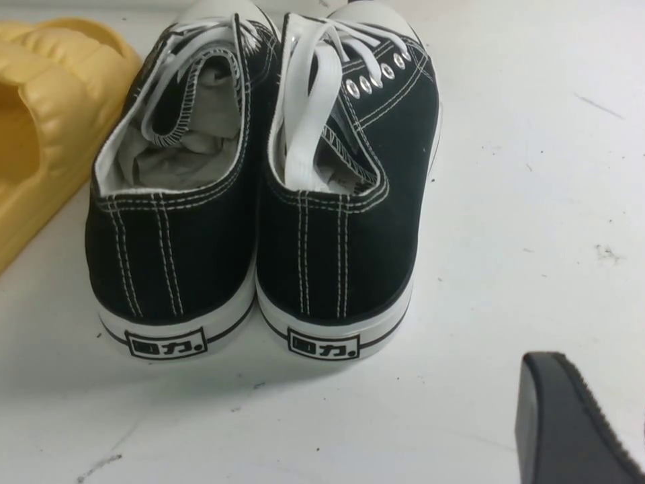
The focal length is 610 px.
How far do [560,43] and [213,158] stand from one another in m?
0.335

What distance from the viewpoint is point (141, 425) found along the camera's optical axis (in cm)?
26.9

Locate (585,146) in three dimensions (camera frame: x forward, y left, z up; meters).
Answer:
(0.394, -0.174, 0.063)

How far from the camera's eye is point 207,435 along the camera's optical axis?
0.262 meters

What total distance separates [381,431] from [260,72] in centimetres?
16.8

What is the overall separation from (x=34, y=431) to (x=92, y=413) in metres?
0.024

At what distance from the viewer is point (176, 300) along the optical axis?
257mm

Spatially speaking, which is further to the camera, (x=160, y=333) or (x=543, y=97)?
(x=543, y=97)

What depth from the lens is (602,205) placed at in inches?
13.84

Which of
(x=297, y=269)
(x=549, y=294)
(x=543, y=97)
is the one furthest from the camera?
(x=543, y=97)

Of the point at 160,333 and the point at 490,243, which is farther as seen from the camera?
the point at 490,243

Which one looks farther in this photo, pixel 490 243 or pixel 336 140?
pixel 490 243

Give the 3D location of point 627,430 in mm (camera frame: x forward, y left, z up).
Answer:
(246, -127, -79)

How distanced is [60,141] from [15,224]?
0.049 meters

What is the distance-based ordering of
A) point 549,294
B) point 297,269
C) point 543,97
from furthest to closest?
point 543,97 → point 549,294 → point 297,269

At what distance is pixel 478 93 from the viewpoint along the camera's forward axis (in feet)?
1.465

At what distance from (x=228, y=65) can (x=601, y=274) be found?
8.51 inches

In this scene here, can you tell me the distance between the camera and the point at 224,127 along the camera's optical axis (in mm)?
308

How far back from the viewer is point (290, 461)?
0.250 metres

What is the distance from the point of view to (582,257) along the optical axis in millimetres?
322

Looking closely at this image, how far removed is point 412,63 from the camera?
0.295m

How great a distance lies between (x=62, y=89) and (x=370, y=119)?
0.161 meters

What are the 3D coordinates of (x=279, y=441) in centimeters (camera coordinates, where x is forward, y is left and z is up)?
(25.7, 1.8, -8.4)
